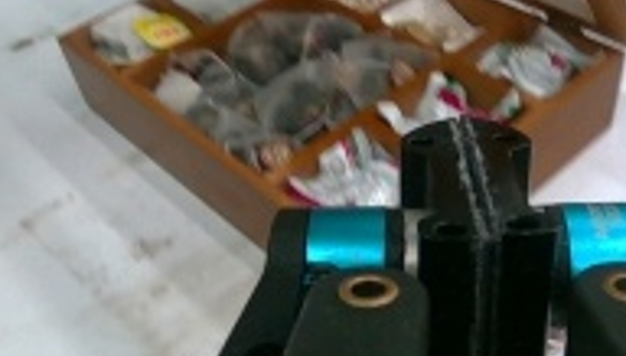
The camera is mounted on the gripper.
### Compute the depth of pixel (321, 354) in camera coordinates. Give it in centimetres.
It's 6.6 centimetres away.

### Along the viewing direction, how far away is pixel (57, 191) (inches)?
It's roughly 16.4 inches from the lens.

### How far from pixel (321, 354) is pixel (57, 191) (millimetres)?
Estimated: 378 millimetres.

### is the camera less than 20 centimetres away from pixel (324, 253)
yes

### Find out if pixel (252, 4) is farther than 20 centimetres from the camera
yes

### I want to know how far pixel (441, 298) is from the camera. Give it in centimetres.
Somewhere near 8.9 centimetres.

